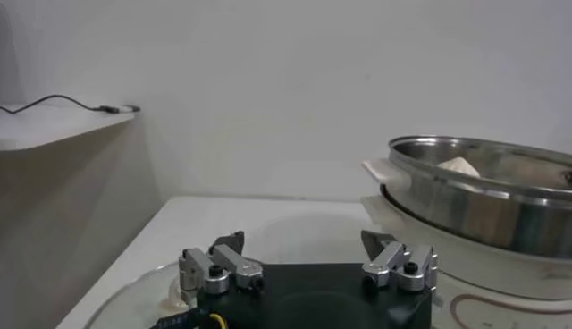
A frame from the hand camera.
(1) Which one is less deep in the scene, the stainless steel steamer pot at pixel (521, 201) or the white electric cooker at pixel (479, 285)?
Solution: the stainless steel steamer pot
